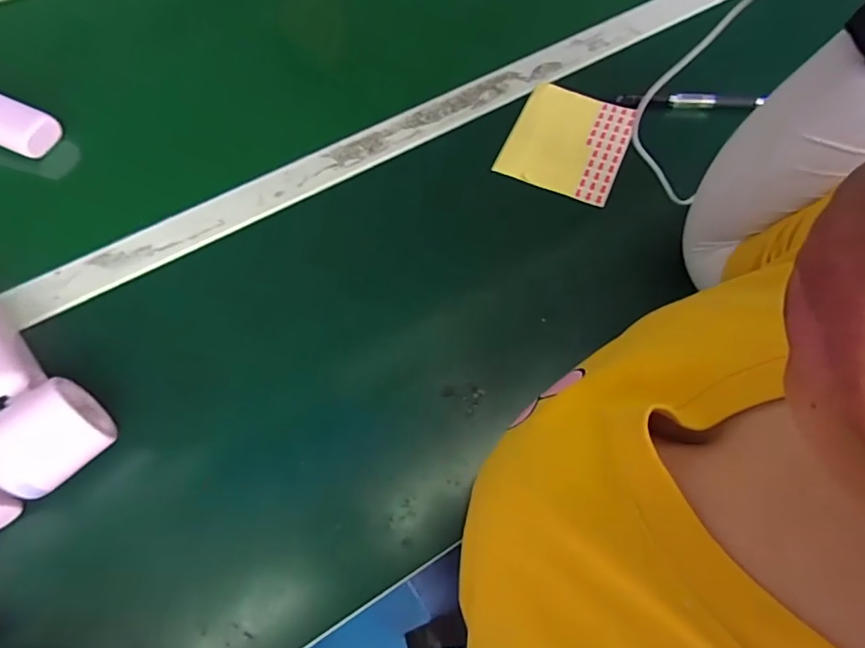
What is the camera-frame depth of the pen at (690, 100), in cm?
46.3
